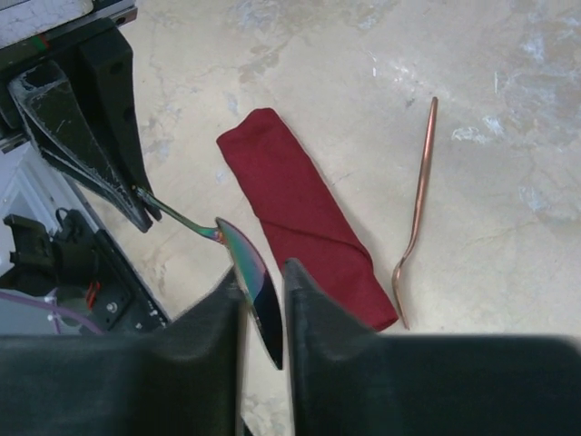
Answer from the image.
The real-world distance between the point at (349,128) and the point at (380,136) is approximately three centimetres.
The actual distance between the point at (408,101) and the point at (480,115) is close to seven centimetres.
The point at (475,75) lies at roughly thirty-seven centimetres from the camera.
The point at (545,91) lies at roughly thirty-four centimetres from the camera.
The point at (408,101) is at a depth of thirty-nine centimetres.
Of the point at (349,128) and the point at (480,115), the lower depth value goes to the point at (480,115).
